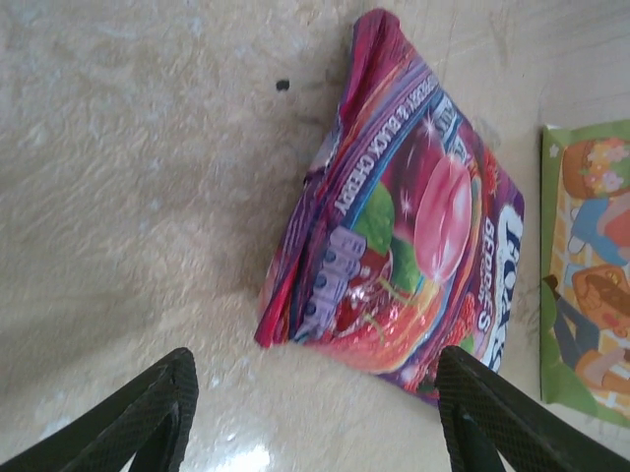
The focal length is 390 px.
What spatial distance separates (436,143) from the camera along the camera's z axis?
0.464 feet

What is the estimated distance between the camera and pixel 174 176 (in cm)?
11.2

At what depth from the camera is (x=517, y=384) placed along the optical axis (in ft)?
0.86

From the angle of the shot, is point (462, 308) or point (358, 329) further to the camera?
point (462, 308)

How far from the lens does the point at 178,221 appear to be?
113 mm

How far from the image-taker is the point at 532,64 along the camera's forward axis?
263 millimetres

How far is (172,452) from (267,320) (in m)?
0.04

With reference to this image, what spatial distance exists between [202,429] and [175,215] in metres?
0.07

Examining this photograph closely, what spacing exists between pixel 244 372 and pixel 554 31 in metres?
0.33

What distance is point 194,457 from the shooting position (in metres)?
0.12

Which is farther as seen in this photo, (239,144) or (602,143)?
(602,143)

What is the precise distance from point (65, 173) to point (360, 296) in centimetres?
8.8

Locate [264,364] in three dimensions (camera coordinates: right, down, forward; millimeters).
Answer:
(-16, 45, 133)

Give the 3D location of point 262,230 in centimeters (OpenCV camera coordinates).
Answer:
(-1.7, -0.1, 13.1)

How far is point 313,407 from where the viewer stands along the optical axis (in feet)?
0.48

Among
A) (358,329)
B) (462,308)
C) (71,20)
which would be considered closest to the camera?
(71,20)

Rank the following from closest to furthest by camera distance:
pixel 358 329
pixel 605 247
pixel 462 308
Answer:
pixel 358 329, pixel 462 308, pixel 605 247

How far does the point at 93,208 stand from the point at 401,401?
15.6cm

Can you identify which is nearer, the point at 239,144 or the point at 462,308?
the point at 239,144

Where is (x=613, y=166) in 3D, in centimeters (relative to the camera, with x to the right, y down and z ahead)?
(18.5, -4.1, 23.2)

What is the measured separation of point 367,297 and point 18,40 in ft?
0.37

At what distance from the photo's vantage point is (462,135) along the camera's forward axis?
0.517ft

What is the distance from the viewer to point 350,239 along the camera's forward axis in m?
0.12
